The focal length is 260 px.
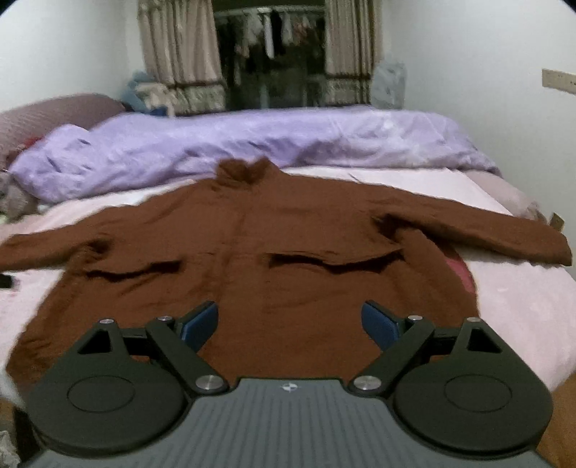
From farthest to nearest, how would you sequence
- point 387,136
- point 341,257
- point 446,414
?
point 387,136 > point 341,257 > point 446,414

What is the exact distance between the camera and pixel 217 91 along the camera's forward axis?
87.92 inches

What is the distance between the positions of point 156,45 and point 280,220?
2.861m

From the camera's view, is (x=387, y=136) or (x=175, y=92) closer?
(x=387, y=136)

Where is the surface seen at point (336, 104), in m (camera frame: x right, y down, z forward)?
(0.468, -1.345, 2.401)

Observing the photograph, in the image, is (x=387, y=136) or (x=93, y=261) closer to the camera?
(x=93, y=261)

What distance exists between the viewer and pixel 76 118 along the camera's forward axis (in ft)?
4.061

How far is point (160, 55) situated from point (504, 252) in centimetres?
303.0

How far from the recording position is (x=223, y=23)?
2343 millimetres

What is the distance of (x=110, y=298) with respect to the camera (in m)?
0.281

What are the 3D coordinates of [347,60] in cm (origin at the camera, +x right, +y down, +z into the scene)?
(57.4, -177.1, 217.4)

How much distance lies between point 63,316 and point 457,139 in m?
1.205

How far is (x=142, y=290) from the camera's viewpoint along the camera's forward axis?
293 millimetres

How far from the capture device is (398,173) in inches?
25.63

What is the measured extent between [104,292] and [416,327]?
1.179 feet

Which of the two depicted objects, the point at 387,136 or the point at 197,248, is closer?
the point at 197,248

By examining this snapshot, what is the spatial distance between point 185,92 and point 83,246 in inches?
91.79

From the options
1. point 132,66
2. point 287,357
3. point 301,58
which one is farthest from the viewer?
point 301,58

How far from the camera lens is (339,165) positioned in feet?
2.294

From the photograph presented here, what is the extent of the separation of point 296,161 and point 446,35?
1756 millimetres

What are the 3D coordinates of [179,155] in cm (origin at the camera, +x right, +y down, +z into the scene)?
(-31.6, -24.5, 70.6)

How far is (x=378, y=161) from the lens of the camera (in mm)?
681

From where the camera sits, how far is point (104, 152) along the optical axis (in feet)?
2.700
